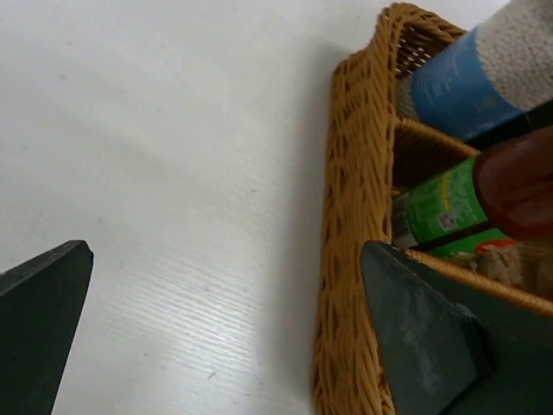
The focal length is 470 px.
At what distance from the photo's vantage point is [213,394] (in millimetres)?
238

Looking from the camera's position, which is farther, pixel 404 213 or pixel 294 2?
pixel 294 2

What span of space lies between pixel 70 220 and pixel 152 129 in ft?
0.242

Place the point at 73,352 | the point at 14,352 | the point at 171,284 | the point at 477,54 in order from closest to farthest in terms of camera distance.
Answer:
the point at 14,352, the point at 73,352, the point at 171,284, the point at 477,54

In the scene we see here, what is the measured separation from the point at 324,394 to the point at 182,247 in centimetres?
11.0

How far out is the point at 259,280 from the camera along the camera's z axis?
272 millimetres

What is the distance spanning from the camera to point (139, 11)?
293 mm

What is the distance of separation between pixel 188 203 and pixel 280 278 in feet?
0.231

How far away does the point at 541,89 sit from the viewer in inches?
10.21

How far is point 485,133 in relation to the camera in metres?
0.306

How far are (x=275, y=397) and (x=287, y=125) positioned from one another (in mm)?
173

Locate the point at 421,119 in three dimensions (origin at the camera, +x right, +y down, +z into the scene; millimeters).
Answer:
(93, -57, 307)

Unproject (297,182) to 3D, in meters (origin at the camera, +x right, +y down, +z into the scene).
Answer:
(0.014, -0.017, 0.309)

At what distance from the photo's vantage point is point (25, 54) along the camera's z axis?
248 mm

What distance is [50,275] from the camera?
0.117m

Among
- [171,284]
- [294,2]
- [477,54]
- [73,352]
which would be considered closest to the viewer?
[73,352]

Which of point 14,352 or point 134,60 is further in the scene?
point 134,60

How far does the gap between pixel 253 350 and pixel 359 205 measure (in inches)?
3.92

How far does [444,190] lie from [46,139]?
0.218m

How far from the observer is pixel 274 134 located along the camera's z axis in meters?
0.312

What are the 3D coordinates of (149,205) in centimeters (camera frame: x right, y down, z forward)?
(-7.1, -0.1, 25.5)

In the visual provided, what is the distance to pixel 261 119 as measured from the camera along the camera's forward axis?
0.311 m

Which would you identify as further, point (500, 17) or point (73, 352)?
point (500, 17)
